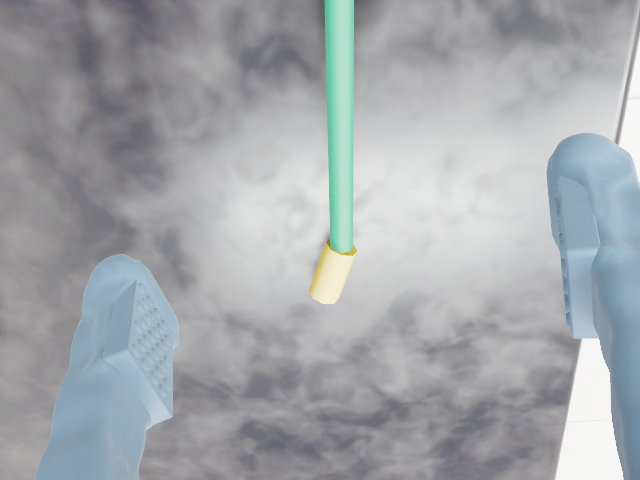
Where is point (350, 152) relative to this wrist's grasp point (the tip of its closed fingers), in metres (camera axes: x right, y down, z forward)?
(0.012, -0.053, 0.175)

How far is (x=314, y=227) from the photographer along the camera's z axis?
0.356 meters

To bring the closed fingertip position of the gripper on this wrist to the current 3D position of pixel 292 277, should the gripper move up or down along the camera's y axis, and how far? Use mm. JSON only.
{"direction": "down", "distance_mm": 26}

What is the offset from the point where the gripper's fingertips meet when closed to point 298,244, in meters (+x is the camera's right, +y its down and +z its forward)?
(-0.021, 0.002, 0.227)

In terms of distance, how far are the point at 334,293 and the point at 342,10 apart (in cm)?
18.0

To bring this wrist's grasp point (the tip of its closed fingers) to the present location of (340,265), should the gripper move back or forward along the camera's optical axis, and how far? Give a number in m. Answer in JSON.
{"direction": "forward", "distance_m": 0.210}

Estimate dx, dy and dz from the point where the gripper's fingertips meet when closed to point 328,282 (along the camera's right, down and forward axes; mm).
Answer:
(0, 28, 217)

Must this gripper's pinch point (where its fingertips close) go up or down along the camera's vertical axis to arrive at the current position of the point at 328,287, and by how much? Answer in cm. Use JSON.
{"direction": "down", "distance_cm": 3.1}

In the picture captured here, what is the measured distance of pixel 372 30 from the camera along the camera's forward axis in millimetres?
289

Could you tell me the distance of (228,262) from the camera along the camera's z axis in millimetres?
372

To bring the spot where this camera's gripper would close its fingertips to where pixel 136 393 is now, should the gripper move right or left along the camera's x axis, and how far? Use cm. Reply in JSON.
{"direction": "left", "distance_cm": 4.5}

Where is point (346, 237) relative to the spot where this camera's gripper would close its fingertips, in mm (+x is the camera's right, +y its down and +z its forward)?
(11, -3, 203)

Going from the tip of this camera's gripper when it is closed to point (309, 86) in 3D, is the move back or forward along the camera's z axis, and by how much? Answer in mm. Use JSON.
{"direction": "forward", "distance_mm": 170}

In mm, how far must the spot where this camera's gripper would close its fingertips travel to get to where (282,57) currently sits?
195

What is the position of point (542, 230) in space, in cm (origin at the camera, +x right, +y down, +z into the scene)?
(15.0, -0.6, 35.3)

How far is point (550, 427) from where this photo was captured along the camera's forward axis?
0.454 meters

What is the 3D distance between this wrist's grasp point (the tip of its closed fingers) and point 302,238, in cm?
22.6

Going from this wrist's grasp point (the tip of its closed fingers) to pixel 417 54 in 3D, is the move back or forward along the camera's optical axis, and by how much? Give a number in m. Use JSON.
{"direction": "forward", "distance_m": 0.160}
